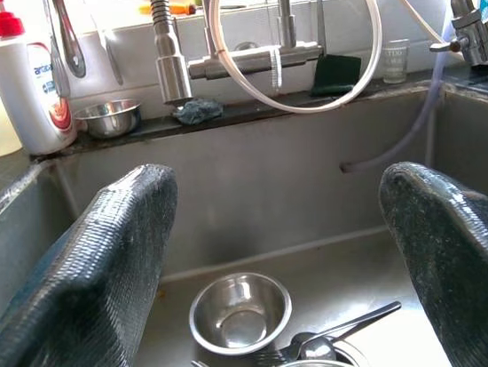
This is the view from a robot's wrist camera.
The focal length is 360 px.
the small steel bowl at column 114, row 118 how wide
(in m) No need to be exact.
0.07
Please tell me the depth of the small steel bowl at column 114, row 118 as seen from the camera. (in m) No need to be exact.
0.44
